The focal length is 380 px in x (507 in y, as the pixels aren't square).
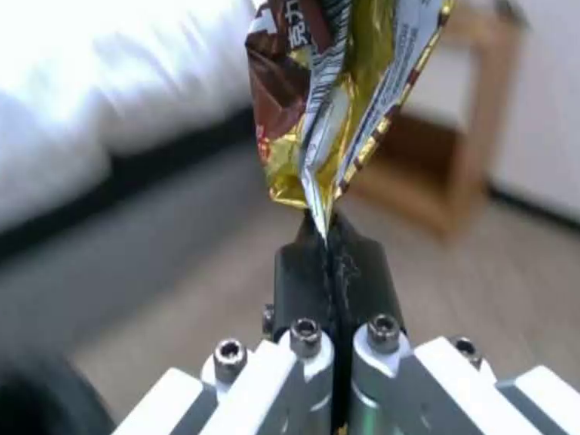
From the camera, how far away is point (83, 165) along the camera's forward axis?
0.62 m

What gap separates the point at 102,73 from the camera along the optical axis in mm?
626

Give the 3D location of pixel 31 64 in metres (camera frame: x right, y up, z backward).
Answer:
(-0.390, 0.174, -0.564)

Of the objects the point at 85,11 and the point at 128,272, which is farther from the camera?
the point at 128,272

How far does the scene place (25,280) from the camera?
63.9cm

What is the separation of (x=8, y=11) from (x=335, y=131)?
0.66 m

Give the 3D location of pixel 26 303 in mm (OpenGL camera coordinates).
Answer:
(-480, -118, -667)

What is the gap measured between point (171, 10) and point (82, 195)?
0.31 meters

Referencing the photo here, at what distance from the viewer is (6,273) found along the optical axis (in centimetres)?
60.9

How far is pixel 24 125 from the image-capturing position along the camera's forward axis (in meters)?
0.56

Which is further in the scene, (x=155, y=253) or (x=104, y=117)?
(x=155, y=253)

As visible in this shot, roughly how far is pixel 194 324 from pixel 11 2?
574 mm

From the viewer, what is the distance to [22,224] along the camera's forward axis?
593mm

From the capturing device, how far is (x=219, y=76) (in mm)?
797

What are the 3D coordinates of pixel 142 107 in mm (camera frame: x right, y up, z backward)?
(-268, 149, -680)

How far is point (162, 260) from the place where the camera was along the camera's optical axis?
0.86 metres

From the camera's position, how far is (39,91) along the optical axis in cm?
56.7

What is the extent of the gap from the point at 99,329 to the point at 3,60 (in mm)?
422

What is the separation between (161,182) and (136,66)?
16.9 cm

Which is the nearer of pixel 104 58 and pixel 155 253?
pixel 104 58

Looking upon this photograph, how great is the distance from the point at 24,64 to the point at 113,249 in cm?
31.1
